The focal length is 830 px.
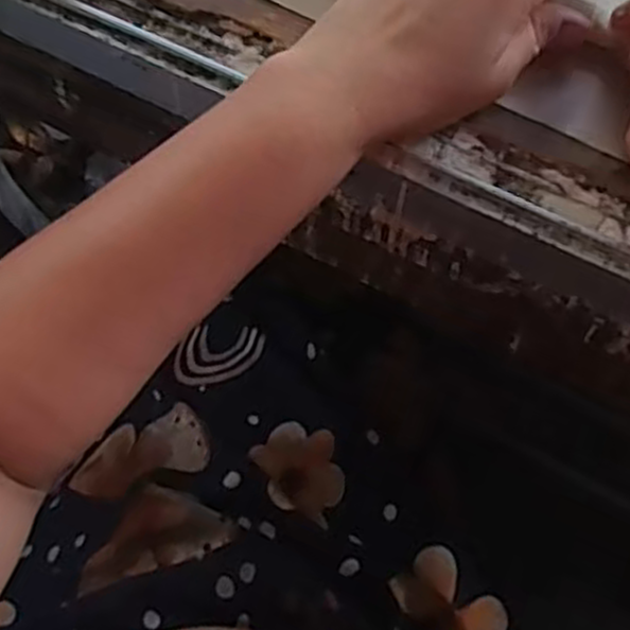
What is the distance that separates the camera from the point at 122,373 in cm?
31.9

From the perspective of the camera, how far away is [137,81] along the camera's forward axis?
0.381 metres

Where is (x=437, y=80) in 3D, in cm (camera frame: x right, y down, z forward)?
(4.6, -9.0, 30.7)

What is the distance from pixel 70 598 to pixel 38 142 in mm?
506

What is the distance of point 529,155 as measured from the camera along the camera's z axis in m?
0.339

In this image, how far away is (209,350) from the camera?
0.571 meters

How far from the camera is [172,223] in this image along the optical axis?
30.5 cm

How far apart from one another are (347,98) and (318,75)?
1.4cm

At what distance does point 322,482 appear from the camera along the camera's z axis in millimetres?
515

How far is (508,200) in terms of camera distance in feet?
1.113

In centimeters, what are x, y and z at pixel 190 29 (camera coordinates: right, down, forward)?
(-5.7, -13.2, 36.3)

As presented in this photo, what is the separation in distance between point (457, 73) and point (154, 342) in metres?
0.155

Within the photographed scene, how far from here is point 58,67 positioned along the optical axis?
16.20 inches

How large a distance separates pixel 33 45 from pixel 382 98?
0.208m

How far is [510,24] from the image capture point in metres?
0.306

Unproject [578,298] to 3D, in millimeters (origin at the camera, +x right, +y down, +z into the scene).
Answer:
(113, -10, 367)
